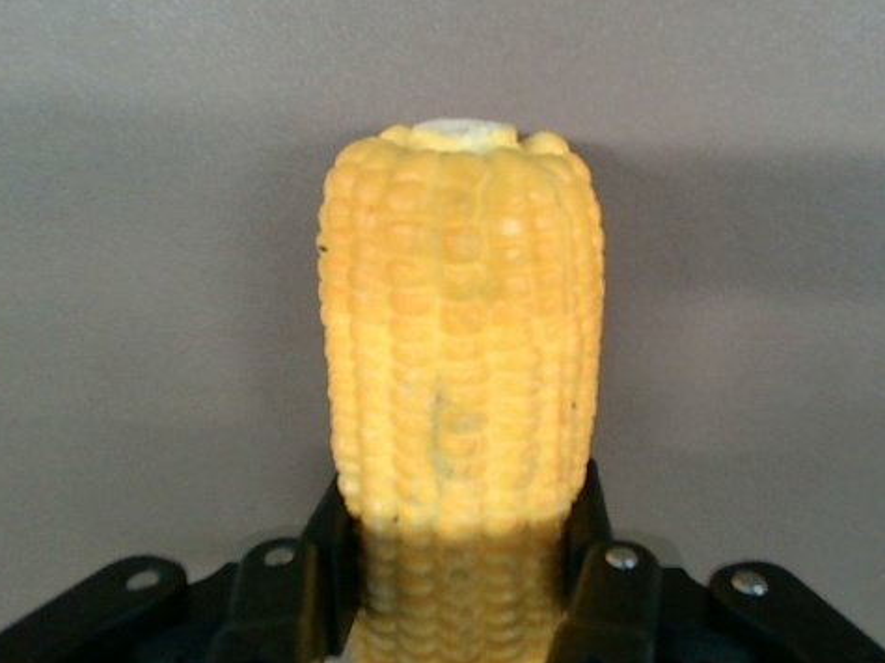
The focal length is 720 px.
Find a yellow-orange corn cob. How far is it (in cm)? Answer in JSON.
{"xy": [461, 235], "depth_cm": 10.7}
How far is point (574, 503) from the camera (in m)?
0.135
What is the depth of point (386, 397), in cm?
11.4
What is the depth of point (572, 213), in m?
0.116
